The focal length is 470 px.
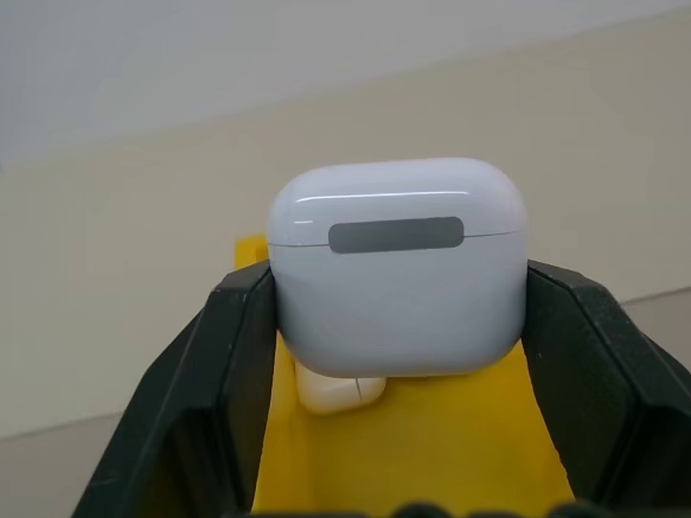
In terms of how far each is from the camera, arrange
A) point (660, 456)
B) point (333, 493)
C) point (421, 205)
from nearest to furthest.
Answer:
1. point (660, 456)
2. point (421, 205)
3. point (333, 493)

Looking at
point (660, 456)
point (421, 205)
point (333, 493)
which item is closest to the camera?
point (660, 456)

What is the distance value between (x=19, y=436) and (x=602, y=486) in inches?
11.15

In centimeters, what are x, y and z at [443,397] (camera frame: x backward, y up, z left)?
(-21.7, -6.4, -4.6)

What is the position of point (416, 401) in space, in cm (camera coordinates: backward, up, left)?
(-21.8, -6.6, -3.3)

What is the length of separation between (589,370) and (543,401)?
0.058 feet

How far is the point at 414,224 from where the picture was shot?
84 millimetres

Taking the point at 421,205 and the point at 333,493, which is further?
the point at 333,493

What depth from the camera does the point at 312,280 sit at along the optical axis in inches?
3.44

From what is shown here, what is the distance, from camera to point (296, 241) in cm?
8.6

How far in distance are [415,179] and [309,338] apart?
36 mm

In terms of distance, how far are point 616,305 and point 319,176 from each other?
5.5 centimetres

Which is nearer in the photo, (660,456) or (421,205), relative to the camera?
(660,456)

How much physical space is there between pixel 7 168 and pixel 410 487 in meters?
0.59

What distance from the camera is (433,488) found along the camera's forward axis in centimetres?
18.9

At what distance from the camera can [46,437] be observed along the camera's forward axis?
0.799ft

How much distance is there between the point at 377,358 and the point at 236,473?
3.2 centimetres

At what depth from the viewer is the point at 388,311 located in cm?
8.6

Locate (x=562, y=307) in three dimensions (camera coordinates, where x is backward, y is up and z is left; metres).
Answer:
(-0.077, -0.008, -0.036)

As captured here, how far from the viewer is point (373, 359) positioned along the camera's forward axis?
88 millimetres

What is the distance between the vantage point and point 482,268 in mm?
84

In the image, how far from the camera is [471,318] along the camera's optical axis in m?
0.09

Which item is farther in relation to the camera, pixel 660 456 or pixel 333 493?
pixel 333 493
